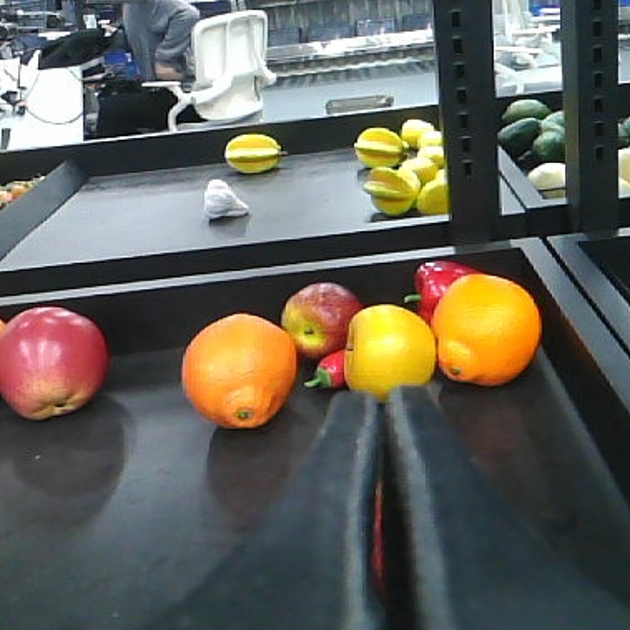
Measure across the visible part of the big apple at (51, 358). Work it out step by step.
True size ≈ 9.5 cm
Opposite edges: (51, 306), (51, 416)
Size in pixels = 416 − 306 = 110 px
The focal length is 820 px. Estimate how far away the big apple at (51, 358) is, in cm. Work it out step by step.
Depth = focal length × true size / size in pixels = 820 × 9.5 / 110 = 70.8 cm
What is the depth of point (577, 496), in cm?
55.8
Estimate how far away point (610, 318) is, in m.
0.66
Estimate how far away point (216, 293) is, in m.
0.83
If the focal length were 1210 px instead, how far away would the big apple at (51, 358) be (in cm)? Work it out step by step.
Depth = focal length × true size / size in pixels = 1210 × 9.5 / 110 = 104.5 cm
